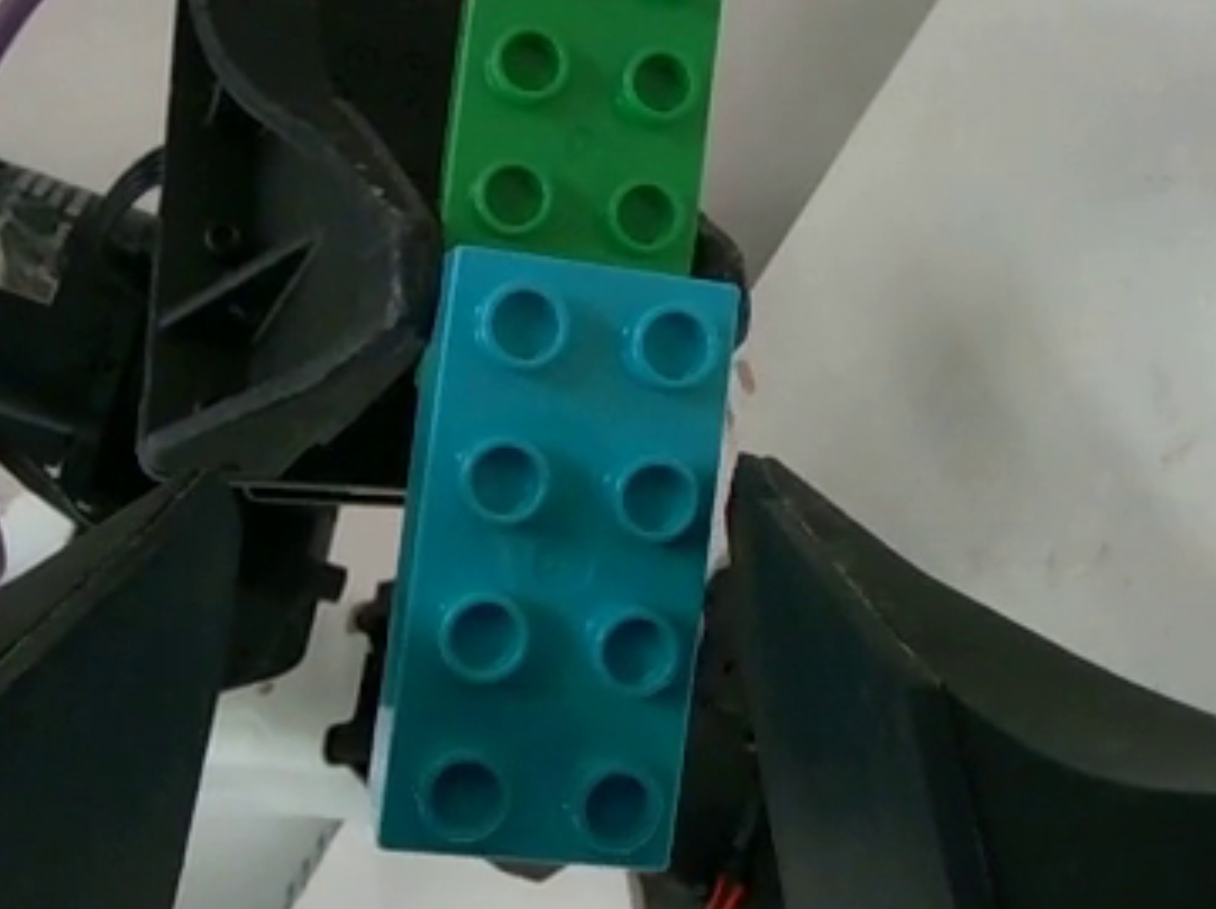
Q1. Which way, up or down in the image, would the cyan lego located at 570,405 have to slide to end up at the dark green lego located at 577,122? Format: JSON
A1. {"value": "up"}

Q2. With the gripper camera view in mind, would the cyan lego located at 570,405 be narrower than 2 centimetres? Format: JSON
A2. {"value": false}

